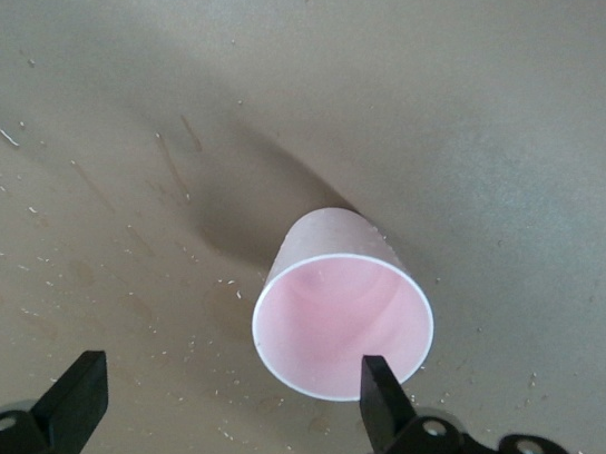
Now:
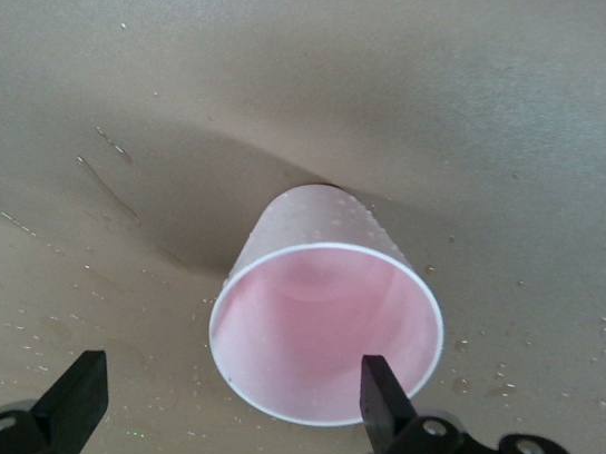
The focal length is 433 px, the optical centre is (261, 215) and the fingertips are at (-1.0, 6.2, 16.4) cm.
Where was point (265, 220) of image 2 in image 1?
[308, 228]
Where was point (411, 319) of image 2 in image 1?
[407, 330]
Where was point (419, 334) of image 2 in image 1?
[411, 343]
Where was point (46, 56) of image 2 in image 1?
[160, 46]
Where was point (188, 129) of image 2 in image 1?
[257, 137]
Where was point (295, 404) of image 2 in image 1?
[300, 377]
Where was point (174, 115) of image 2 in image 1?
[249, 123]
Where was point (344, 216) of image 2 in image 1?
[376, 241]
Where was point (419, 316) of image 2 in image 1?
[415, 329]
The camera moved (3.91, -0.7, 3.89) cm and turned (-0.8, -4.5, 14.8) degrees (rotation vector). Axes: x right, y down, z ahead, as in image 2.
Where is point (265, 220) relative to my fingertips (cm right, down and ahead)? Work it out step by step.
Match in image 1: (308, 228)
Lens distortion: small
Corrected for the turn = (308, 228) rotated by (0.8, 4.5, -14.8) degrees = (343, 205)
Parallax in x = 343 - 265 = 78 px
Pixels from centre = 343 - 261 = 82 px
Depth = (focal length * move right - pixels from centre * move ahead) / parallax = (433 * 3.91 - 82 * 3.89) / 78 = (1693.03 - 318.98) / 78 = 1374.05 / 78 = 17.6 cm
Right of the camera = (x - centre x) * depth / focal length = (265 - 261) * 17.6 / 433 = 0.2 cm
Down from the camera = (y - centre y) * depth / focal length = (220 - 215) * 17.6 / 433 = 0.2 cm
Offset = (right, down, depth) - fingertips = (0.2, 0.2, 17.6) - (-1.0, 6.2, 16.4) = (1.2, -6.0, 1.2) cm
If I closed now, would that point be between the fingertips? no
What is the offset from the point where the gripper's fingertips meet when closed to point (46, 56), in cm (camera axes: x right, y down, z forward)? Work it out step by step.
Match in image 1: (160, 46)
Lens distortion: small
Corrected for the turn = (160, 46) rotated by (0.8, 4.5, -14.8) degrees = (155, 69)
Parallax in x = 155 - 46 = 109 px
Pixels from centre = 155 - 261 = -106 px
Depth = (focal length * move right - pixels from centre * move ahead) / parallax = (433 * 3.91 - (-106) * 3.89) / 109 = (1693.03 - (-412.34)) / 109 = 2105.37 / 109 = 19.3 cm
Right of the camera: about -9.7 cm
Down from the camera: about -7.2 cm
Offset = (right, down, depth) - fingertips = (-9.7, -7.2, 19.3) - (-1.0, 6.2, 16.4) = (-8.7, -13.4, 2.9) cm
If I closed now, would that point be between the fingertips? no
